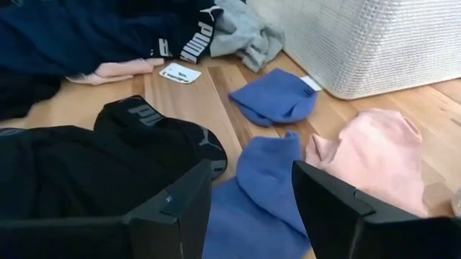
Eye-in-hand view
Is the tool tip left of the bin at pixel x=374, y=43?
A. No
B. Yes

B

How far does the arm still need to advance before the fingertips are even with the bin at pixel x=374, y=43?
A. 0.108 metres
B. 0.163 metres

B

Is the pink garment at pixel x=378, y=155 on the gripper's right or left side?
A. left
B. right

B

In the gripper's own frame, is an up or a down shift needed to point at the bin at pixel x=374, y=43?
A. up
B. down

A

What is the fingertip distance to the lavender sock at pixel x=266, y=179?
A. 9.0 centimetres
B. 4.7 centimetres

A

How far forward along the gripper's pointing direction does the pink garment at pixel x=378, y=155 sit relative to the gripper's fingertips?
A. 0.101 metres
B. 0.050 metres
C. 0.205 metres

A

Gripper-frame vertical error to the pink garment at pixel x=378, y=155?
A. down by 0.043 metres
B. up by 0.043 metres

A

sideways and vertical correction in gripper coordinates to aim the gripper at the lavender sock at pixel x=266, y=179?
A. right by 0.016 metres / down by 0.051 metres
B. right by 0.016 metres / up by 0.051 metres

A

